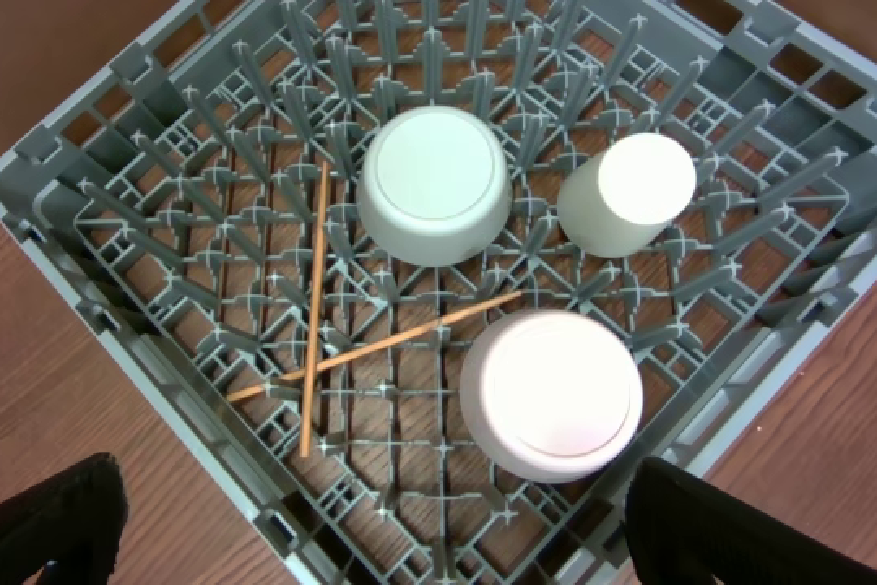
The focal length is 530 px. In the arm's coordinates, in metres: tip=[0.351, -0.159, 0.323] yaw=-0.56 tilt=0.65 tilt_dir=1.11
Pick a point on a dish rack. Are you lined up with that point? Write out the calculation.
Dish rack: pixel (148, 197)
Spot straight below the gripper: (409, 426)
Gap right in the picture ≈ -0.228 m
Gap up in the picture ≈ 0.195 m
Picture right, in the arm's axes = (cos(yaw), sin(yaw)) = (cos(-0.56), sin(-0.56)) = (0.847, -0.531)
Picture up, in the arm's axes = (-sin(yaw), cos(yaw)) = (0.531, 0.847)
Move = gap right × picture right + gap up × picture up = -0.228 × (0.847, -0.531) + 0.195 × (0.531, 0.847) = (-0.090, 0.286) m
New position = tip + move = (0.351, -0.159) + (-0.090, 0.286) = (0.261, 0.127) m
Length of the move = √((-0.090)² + 0.286²) = 0.300 m
Lined up (within 0.02 m)? 0.300 ≥ 0.02, so no
